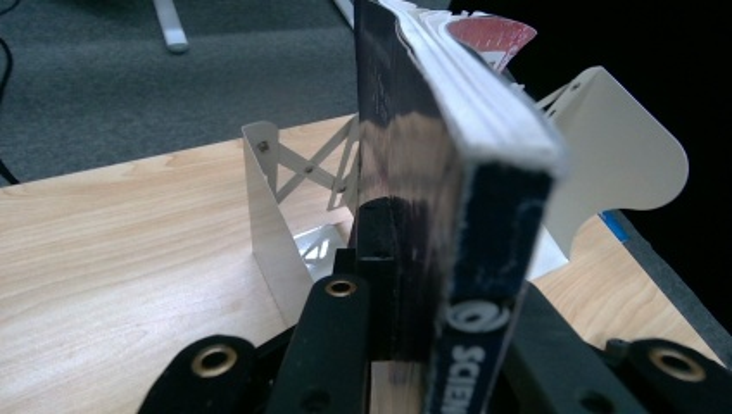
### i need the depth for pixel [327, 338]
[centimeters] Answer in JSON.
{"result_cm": 6.2}

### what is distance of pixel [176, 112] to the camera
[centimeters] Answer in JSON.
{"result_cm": 122.2}

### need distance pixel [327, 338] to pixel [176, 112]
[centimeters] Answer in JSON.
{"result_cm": 135.4}

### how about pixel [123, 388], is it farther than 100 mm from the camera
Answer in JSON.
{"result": true}

